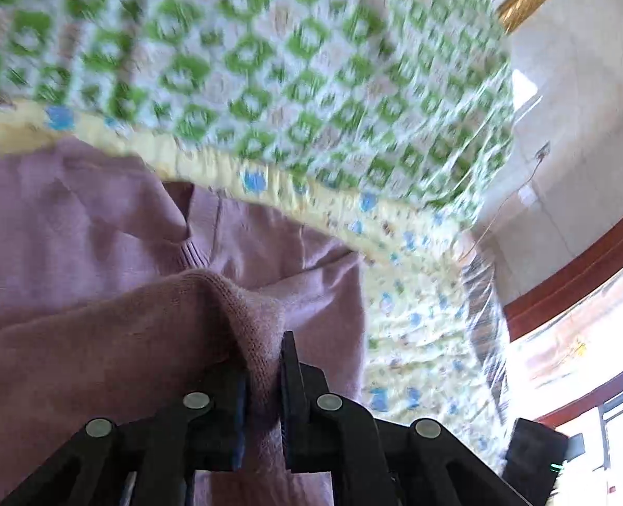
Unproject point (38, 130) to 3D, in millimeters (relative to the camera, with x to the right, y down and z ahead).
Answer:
(-229, -110, 187)

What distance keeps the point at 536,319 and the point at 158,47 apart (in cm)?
202.2

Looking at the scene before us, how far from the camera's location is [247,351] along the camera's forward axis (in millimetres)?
97

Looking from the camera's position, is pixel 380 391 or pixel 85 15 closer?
pixel 85 15

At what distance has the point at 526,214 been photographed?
5.386ft

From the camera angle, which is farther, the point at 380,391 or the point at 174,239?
the point at 380,391

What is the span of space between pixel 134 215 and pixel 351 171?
338 millimetres

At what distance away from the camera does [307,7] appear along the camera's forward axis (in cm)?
25.7

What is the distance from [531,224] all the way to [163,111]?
2.00 metres

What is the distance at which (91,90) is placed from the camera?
0.23 meters

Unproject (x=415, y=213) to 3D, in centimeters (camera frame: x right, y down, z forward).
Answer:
(20.9, -7.7, 61.6)

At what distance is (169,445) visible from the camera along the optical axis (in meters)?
0.06

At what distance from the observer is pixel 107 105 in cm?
24.9

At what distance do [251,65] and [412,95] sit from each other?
0.825 ft

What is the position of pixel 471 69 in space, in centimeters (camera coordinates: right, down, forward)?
(28.7, -30.8, 43.7)

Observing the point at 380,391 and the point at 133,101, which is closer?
the point at 133,101

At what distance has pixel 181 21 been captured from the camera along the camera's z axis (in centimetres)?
21.8

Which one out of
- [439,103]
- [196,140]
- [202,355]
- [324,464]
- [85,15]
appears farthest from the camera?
[439,103]

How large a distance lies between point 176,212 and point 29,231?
0.13 metres

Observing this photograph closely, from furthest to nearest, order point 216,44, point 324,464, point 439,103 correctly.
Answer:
point 439,103 > point 216,44 > point 324,464

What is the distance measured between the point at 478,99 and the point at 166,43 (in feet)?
1.77

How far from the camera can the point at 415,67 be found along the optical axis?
0.38m

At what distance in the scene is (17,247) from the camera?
160 mm
